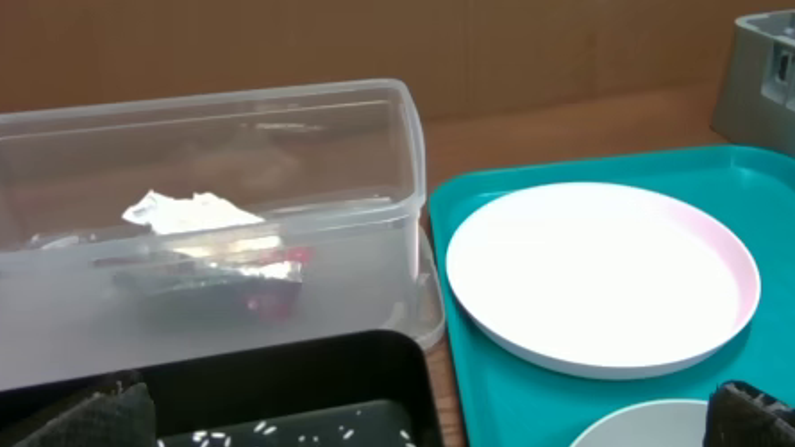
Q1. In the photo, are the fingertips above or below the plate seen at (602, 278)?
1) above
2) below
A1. 2)

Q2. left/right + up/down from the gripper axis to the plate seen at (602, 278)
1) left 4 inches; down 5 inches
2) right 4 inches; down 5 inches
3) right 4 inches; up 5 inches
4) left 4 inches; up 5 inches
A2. 2)

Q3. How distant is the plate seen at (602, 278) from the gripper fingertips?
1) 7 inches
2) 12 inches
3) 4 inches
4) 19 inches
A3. 2)

